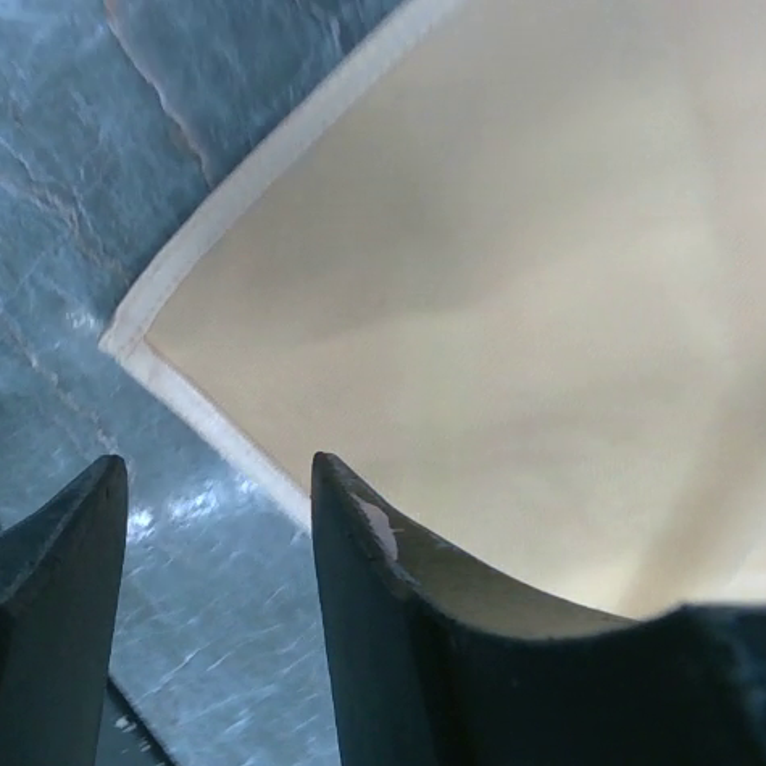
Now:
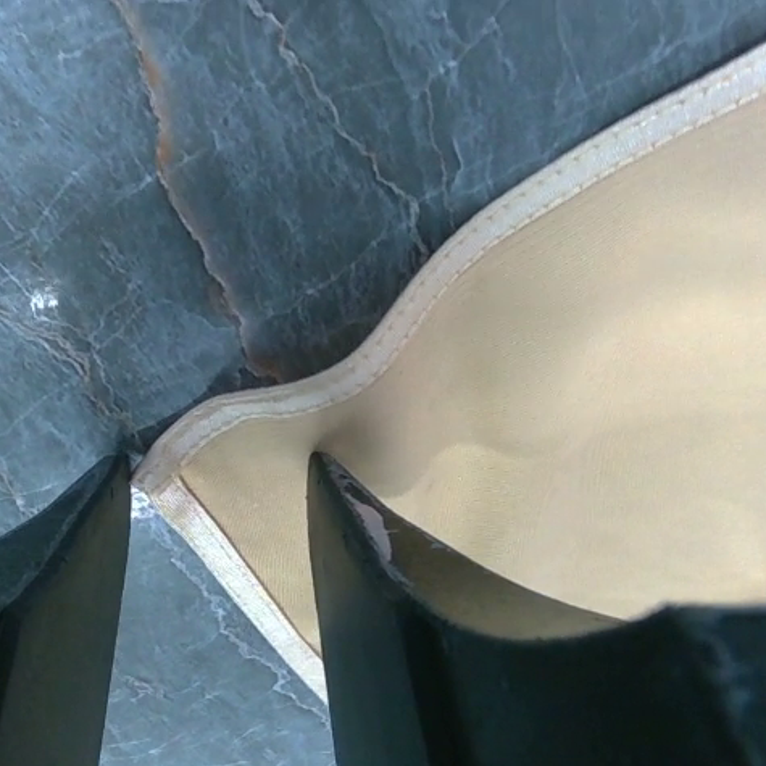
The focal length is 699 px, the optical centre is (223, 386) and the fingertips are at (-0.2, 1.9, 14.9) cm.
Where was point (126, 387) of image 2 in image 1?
[112, 235]
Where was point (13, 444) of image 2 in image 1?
[22, 304]
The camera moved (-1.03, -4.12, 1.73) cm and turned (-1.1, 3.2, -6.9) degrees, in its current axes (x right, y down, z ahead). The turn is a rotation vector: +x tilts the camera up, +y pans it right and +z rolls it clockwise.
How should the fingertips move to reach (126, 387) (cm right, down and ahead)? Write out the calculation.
Same point in image 1: (112, 235)
Lens distortion: small
Without the rotation = (112, 235) rotated by (1.1, -3.2, 6.9) degrees = (91, 205)
Parallax in y = 205 − 387 = -182 px
Pixels from centre = 205 − 386 = -181 px
Depth = (focal length × move down − pixels from centre × move ahead) ÷ parallax = (699 × (-4.12) − (-181) × 1.73) ÷ (-182) = (-2879.88 − (-313.13)) ÷ (-182) = -2566.75 ÷ (-182) = 14.1 cm
Right of the camera = (x − centre x) × depth ÷ focal length = (126 − 223) × 14.1 ÷ 699 = -2.0 cm
Down from the camera = (y − centre y) × depth ÷ focal length = (387 − 386) × 14.1 ÷ 699 = 0.0 cm
Offset = (right, down, depth) − fingertips = (-2.0, 0.0, 14.1) − (-0.2, 1.9, 14.9) = (-1.8, -1.9, -0.8) cm
Between the fingers? no
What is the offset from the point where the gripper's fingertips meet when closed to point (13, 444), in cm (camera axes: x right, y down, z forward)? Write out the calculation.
Same point in image 1: (22, 304)
Lens distortion: small
Without the rotation = (22, 304) rotated by (1.1, -3.2, 6.9) degrees = (-9, 262)
Parallax in y = 262 − 444 = -182 px
Pixels from centre = 262 − 386 = -124 px
Depth = (focal length × move down − pixels from centre × move ahead) ÷ parallax = (699 × (-4.12) − (-124) × 1.73) ÷ (-182) = (-2879.88 − (-214.52)) ÷ (-182) = -2665.36 ÷ (-182) = 14.6 cm
Right of the camera = (x − centre x) × depth ÷ focal length = (13 − 223) × 14.6 ÷ 699 = -4.4 cm
Down from the camera = (y − centre y) × depth ÷ focal length = (444 − 386) × 14.6 ÷ 699 = 1.2 cm
Offset = (right, down, depth) − fingertips = (-4.4, 1.2, 14.6) − (-0.2, 1.9, 14.9) = (-4.2, -0.7, -0.3) cm
Between the fingers? maybe
